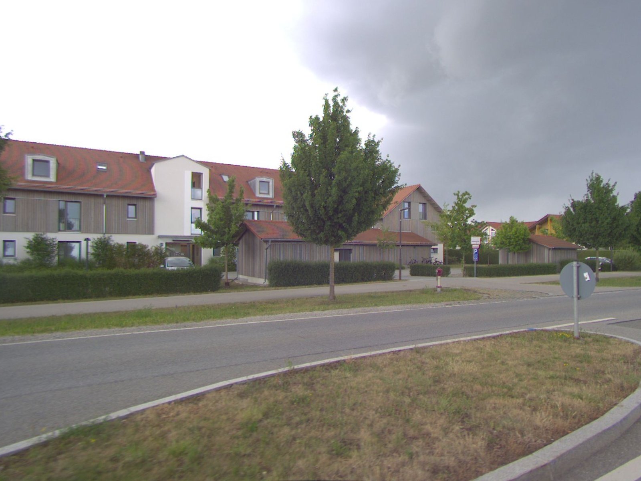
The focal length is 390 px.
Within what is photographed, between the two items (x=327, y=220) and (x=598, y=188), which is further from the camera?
(x=598, y=188)

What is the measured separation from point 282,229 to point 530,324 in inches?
644

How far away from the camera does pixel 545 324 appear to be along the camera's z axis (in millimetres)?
7204

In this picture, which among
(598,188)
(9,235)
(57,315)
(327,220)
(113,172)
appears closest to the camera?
(57,315)

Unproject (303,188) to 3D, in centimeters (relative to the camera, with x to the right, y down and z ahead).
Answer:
(-57, -167, 1329)

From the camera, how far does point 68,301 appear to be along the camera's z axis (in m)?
13.4

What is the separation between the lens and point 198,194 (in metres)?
33.8

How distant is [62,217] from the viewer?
28.9 m

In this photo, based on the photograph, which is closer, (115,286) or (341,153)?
(341,153)

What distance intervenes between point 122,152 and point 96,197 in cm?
661

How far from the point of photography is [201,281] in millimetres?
18237

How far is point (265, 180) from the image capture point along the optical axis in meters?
37.1

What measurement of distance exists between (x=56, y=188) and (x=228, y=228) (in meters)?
16.2

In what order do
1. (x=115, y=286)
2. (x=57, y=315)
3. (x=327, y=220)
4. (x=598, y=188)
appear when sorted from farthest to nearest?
(x=598, y=188) → (x=115, y=286) → (x=327, y=220) → (x=57, y=315)

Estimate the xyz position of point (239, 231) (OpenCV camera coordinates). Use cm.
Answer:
(-519, -52, 2523)

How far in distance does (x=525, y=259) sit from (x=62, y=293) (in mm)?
30075

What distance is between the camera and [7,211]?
1069 inches

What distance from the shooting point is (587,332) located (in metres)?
6.44

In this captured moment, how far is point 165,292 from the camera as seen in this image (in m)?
15.8

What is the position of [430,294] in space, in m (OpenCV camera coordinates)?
(4.15, 1.95, 14.91)

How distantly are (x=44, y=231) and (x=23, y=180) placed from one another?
12.3ft

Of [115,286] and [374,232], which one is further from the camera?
[374,232]

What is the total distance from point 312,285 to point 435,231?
125 feet
